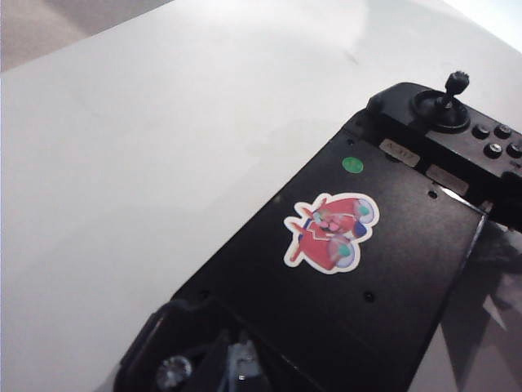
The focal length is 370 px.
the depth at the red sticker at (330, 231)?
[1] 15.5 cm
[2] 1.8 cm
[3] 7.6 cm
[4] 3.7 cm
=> [1]
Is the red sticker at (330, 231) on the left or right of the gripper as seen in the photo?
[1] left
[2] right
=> [2]
